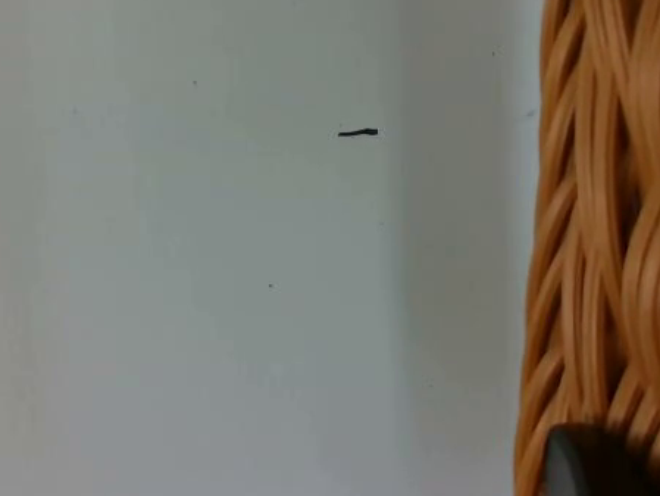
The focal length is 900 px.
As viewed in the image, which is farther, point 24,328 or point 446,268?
point 446,268

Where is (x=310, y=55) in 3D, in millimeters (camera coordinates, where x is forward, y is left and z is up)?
(275, 6, 59)

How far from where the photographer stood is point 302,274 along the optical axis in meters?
0.290

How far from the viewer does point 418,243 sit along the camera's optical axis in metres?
0.307

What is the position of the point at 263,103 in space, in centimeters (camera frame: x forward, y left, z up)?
(27.2, 2.0, 4.4)

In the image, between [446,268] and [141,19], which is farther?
[446,268]

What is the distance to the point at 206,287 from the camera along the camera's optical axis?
27.7 centimetres

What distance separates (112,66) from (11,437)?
0.112 metres

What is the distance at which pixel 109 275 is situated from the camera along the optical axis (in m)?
0.265

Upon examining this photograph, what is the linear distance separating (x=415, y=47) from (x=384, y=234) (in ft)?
0.202

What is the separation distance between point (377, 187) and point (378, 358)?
60 millimetres

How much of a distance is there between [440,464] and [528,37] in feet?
0.505

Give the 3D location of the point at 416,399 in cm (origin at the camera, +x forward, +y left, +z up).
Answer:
(32.2, -3.1, -5.4)

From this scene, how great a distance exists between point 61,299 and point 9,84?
63 mm

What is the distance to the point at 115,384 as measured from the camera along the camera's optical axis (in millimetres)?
273

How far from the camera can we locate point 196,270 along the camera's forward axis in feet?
0.900

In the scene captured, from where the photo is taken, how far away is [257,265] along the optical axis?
0.926 ft

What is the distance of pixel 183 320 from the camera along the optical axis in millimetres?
277

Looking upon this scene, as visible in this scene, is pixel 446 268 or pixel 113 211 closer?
pixel 113 211

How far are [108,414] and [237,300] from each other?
5.2 centimetres

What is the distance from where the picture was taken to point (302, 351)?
297 mm
